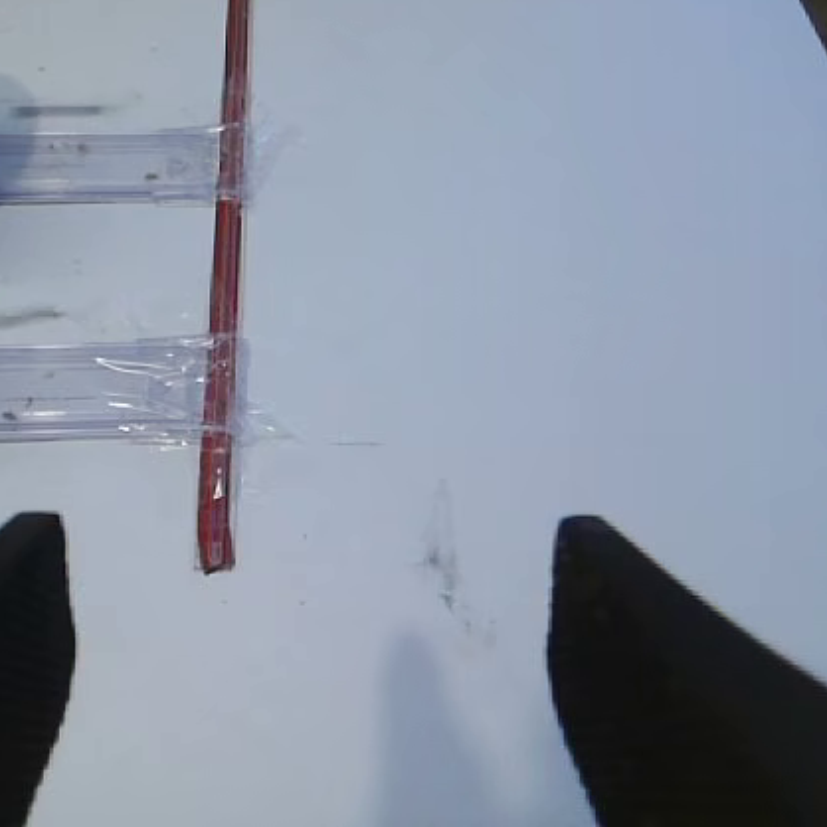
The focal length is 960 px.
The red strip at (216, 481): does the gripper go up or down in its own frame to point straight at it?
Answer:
down
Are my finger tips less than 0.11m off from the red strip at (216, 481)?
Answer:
nope
